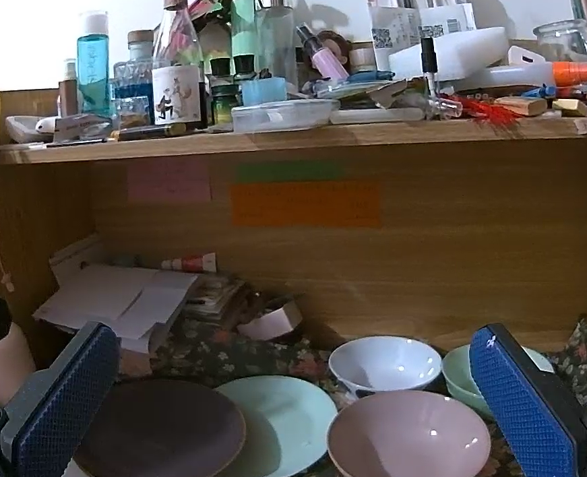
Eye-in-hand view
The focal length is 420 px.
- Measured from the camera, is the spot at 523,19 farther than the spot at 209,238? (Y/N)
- N
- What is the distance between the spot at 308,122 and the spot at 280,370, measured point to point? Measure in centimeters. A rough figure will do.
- roughly 35 centimeters
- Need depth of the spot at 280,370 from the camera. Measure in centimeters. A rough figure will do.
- Its depth is about 52 centimeters.
